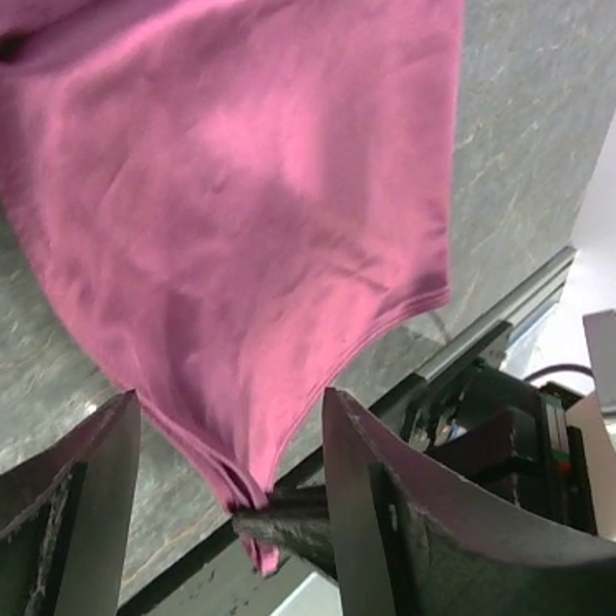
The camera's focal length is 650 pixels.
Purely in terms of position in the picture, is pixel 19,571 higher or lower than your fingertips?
lower
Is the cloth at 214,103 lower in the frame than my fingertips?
no
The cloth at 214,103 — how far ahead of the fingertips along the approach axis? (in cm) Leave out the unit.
11.4
